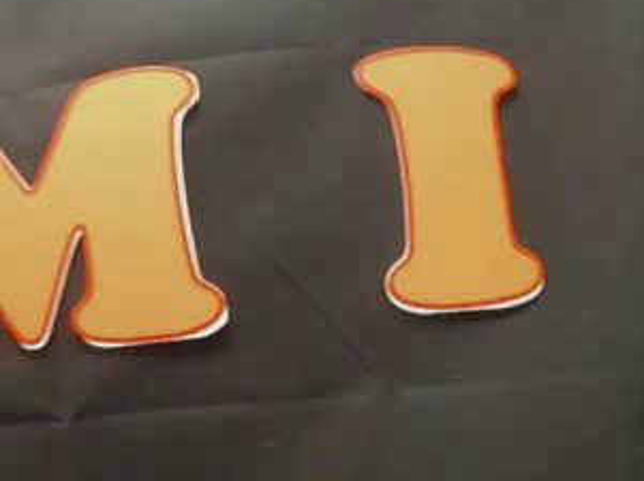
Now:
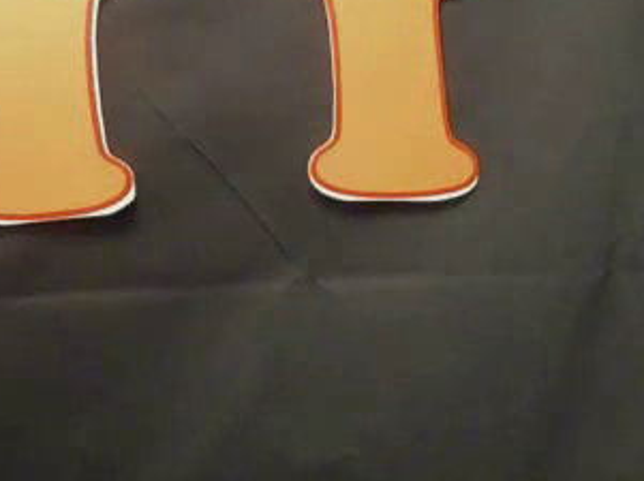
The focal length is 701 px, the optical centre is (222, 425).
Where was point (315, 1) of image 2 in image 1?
[381, 113]
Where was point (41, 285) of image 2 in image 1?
[141, 402]
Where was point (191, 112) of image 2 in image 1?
[272, 231]
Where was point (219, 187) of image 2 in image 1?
[302, 303]
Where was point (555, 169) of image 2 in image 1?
[612, 267]
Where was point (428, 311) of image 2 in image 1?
[502, 411]
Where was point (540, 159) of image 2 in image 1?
[598, 257]
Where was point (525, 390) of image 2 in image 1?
[594, 478]
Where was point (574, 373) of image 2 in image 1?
[639, 458]
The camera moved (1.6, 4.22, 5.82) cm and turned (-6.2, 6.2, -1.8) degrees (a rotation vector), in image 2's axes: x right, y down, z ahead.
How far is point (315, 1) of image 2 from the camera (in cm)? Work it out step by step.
In image 1: (381, 113)
Lens distortion: too large to triangulate
Depth by eye ≈ 56.0 cm
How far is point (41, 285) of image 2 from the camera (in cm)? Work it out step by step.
In image 1: (141, 402)
Lens distortion: too large to triangulate
Depth by eye ≈ 65.3 cm
